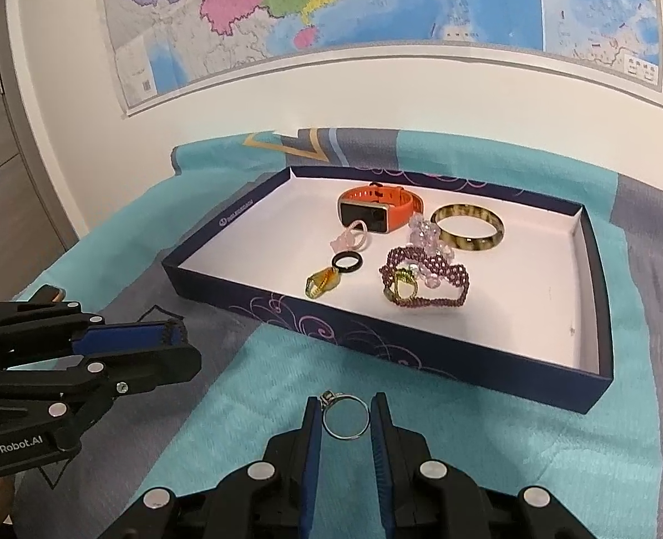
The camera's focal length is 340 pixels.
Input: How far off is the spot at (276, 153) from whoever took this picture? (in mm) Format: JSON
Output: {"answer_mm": 469}
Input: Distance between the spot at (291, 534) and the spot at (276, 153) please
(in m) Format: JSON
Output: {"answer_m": 0.47}
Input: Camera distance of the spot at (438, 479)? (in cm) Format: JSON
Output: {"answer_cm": 7}
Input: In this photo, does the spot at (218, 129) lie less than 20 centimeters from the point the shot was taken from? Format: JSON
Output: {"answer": false}
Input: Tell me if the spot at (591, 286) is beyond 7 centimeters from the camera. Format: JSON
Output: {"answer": true}
